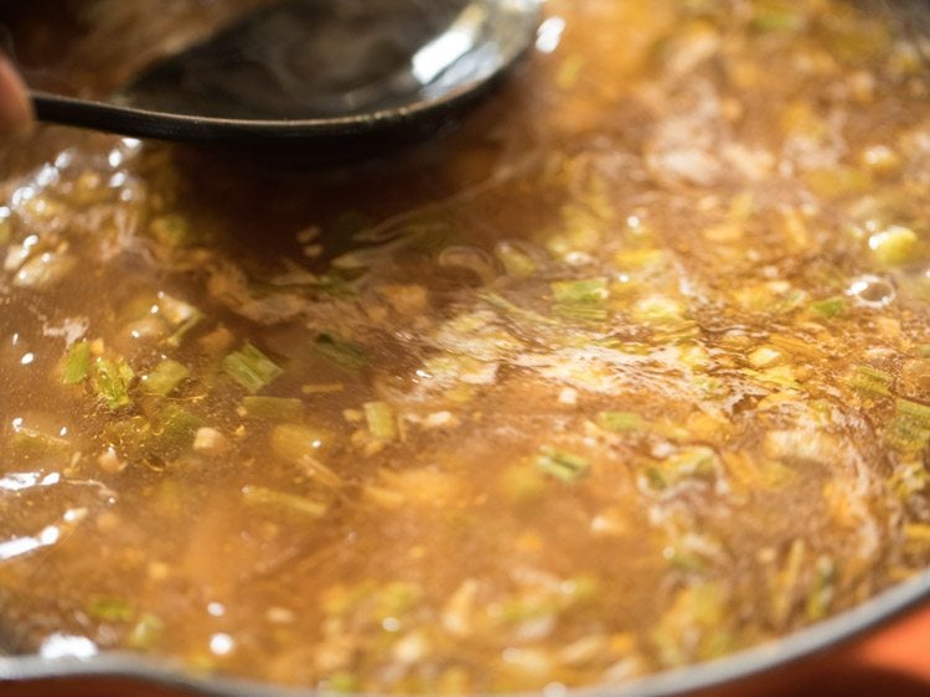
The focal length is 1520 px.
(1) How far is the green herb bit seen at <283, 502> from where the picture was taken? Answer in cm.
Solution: 30.3 centimeters.
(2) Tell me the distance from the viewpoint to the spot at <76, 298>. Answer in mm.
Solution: 338 millimeters.
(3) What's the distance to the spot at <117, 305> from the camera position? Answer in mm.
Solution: 336 millimeters.
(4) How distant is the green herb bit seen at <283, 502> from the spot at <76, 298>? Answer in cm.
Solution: 7.5 centimeters.
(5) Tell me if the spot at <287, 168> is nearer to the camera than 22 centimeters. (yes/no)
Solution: No.
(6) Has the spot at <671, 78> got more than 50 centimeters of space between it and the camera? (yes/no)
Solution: No.
